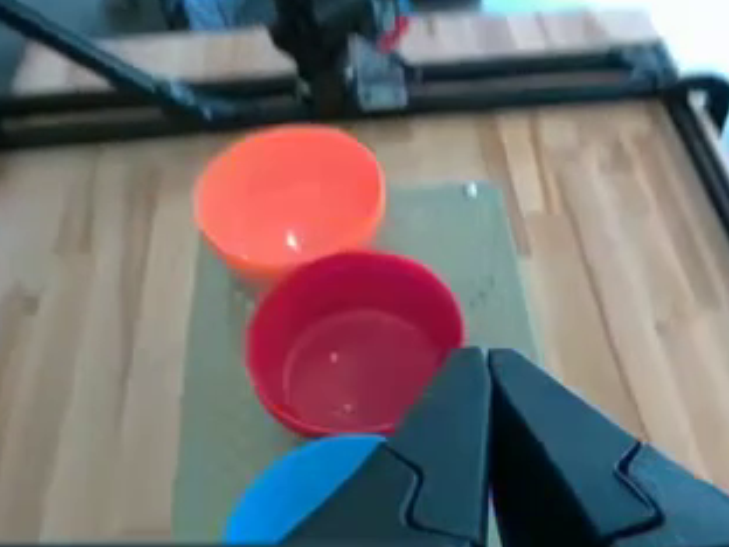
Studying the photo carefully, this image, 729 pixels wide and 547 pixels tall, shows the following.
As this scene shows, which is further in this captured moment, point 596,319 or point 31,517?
point 596,319

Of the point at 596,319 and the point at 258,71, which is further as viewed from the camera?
the point at 258,71

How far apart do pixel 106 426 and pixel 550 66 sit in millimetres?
588

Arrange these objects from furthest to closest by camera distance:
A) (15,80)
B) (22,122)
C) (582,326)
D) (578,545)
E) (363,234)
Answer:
(15,80) → (22,122) → (582,326) → (363,234) → (578,545)

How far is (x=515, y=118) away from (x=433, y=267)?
356 mm

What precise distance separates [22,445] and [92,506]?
0.08 metres

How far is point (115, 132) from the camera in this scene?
0.82 meters

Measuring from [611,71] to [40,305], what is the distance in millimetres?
631

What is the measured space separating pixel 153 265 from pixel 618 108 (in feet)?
1.67

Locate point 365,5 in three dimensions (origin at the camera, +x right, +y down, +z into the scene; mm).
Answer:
(3, -257, 729)

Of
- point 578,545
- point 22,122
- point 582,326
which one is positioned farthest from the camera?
point 22,122

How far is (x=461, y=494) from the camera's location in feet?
0.21

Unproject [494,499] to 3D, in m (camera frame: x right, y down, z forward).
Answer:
(0.016, 0.027, 0.092)

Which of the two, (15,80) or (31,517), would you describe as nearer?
(31,517)

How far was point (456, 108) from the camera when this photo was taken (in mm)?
816

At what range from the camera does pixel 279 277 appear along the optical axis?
0.46m

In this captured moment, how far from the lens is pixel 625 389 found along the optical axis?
0.60 metres

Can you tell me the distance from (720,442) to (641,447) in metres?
0.56

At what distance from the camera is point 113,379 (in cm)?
64.0

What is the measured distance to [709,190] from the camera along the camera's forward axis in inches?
28.54

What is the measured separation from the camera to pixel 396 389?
17.68 inches

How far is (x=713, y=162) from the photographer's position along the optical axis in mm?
736

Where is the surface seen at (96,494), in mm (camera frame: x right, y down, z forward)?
(-194, 162, 578)
